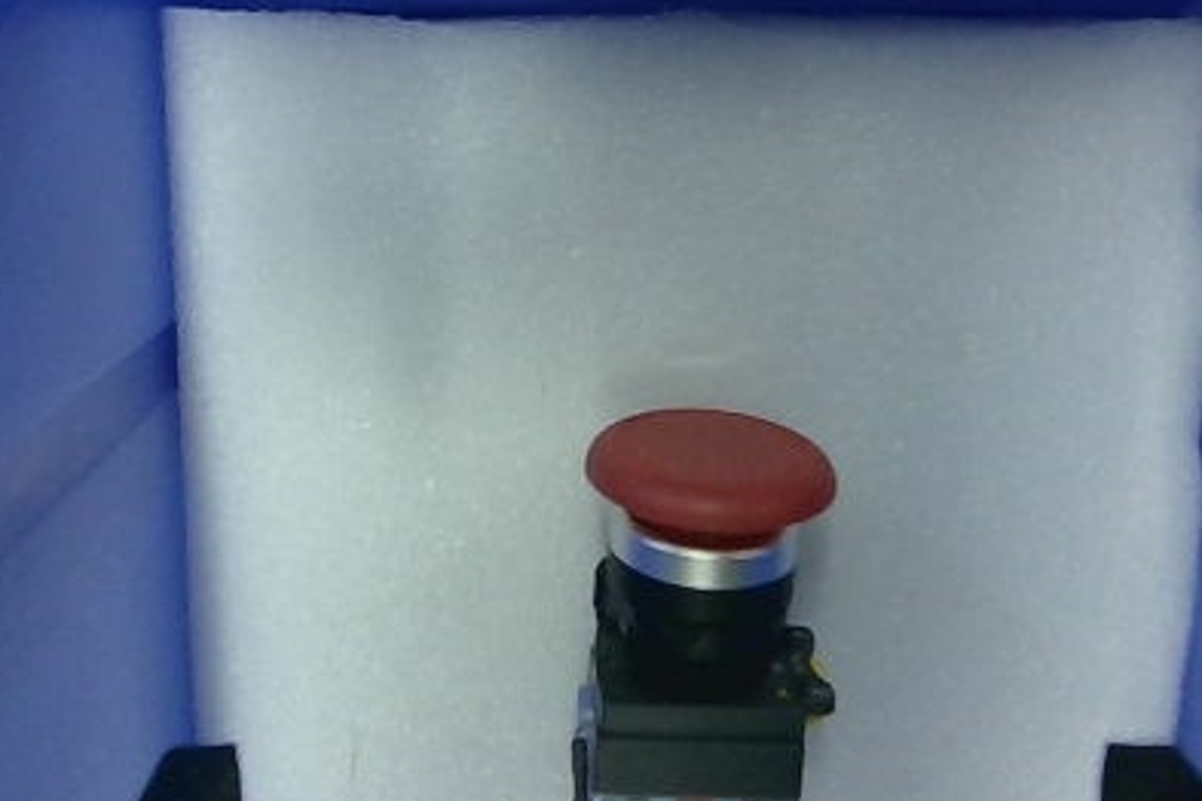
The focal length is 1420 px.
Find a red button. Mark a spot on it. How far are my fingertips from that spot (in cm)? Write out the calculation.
Where the fingertips would meet: pixel (683, 774), depth ≈ 16.0 cm
Red button: pixel (720, 481), depth ≈ 20.8 cm
Ahead = object depth − fingertip depth = 20.8 − 16.0 = 4.8 cm
Right of the fingertips ≈ 0.9 cm
Down from the fingertips ≈ -2.6 cm
Straight-line distance = √(ahead² + right² + down²) = √(4.8² + 0.9² + (-2.6)²) = 5.5 cm
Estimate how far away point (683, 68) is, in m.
0.23
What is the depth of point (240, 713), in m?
0.25
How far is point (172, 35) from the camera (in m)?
0.23
